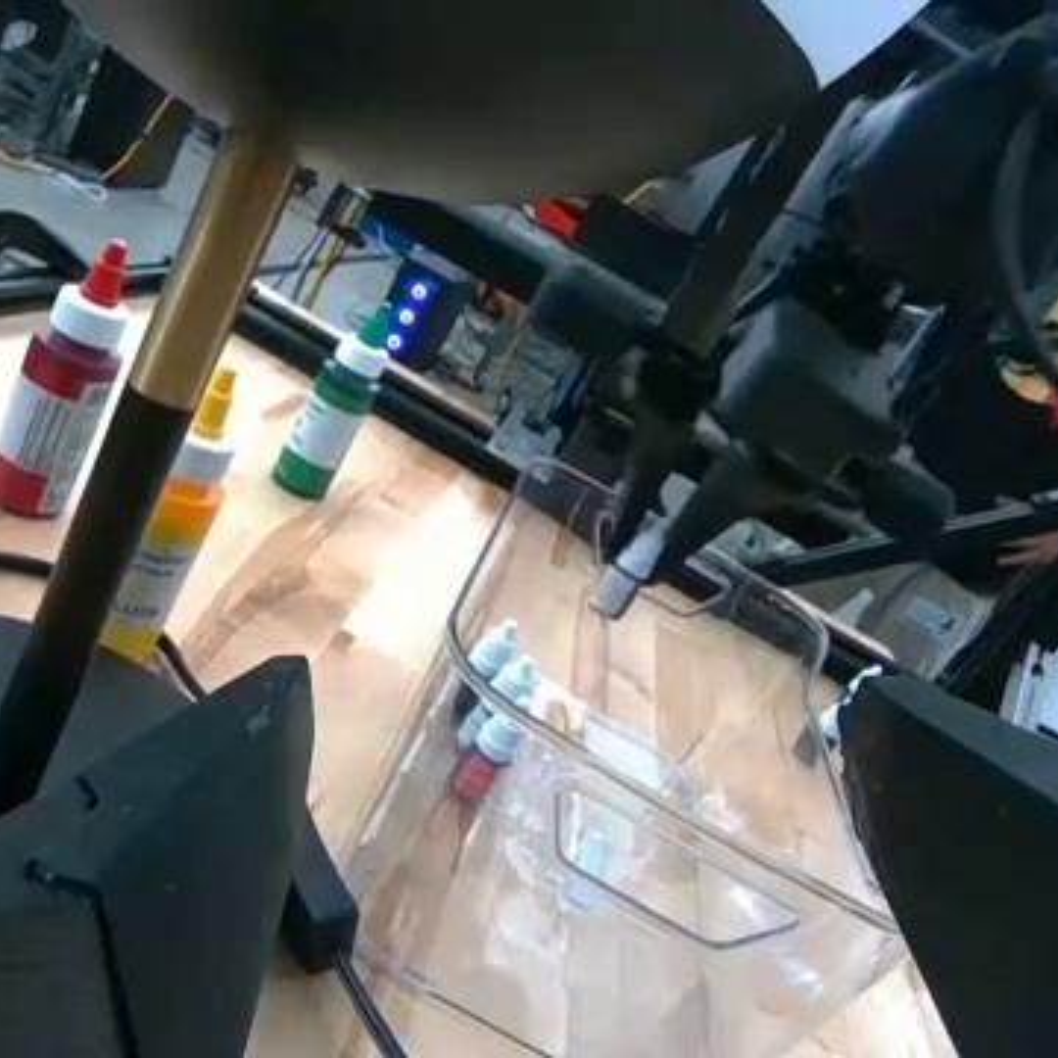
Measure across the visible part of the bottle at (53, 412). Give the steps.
Real span ≈ 12.5 cm
Edge pixels: (18, 512), (115, 241)
Span in pixels = √((115 - 18)² + (512 - 241)²) = 288 px
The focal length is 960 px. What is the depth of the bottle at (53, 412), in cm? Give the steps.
Depth = focal length × real span / span in pixels = 960 × 12.5 / 288 = 41.7 cm
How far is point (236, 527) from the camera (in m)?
0.506
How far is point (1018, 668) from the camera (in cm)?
77.0
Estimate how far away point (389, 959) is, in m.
0.297
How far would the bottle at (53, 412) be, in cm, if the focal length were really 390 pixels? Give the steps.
Depth = focal length × real span / span in pixels = 390 × 12.5 / 288 = 16.9 cm
